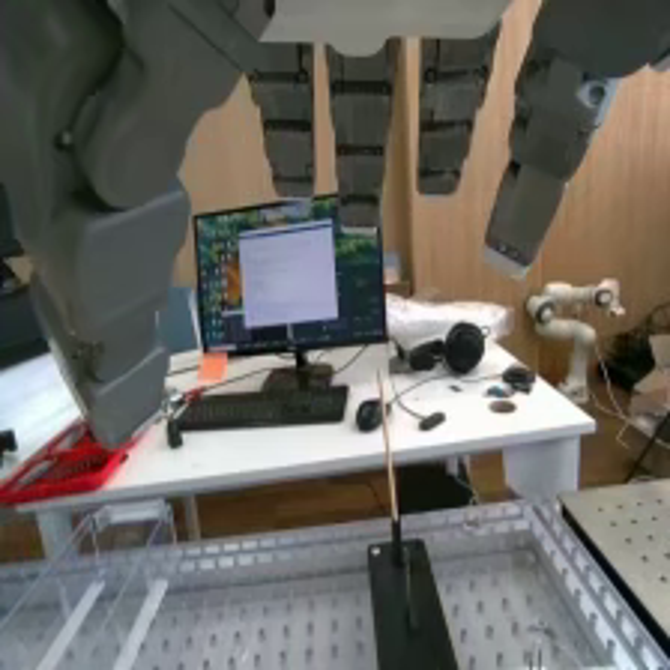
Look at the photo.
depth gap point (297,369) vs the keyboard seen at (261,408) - 7.9 inches.
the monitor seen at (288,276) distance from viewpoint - 45.5 inches.
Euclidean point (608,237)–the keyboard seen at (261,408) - 107.5 inches.
